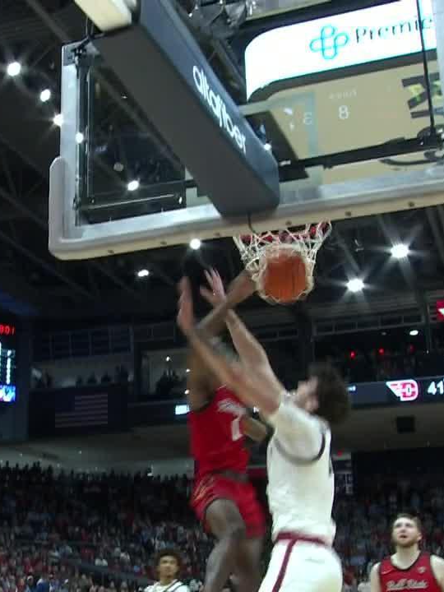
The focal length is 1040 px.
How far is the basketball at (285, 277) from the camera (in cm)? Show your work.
Edge pixels: (285, 249), (285, 304)
Physical span ~ 28.1 cm
Span in pixels = 304 - 249 = 55 px
Distance from the camera = focal length * physical span / span in pixels = 1040 * 28.1 / 55 = 531.3 cm
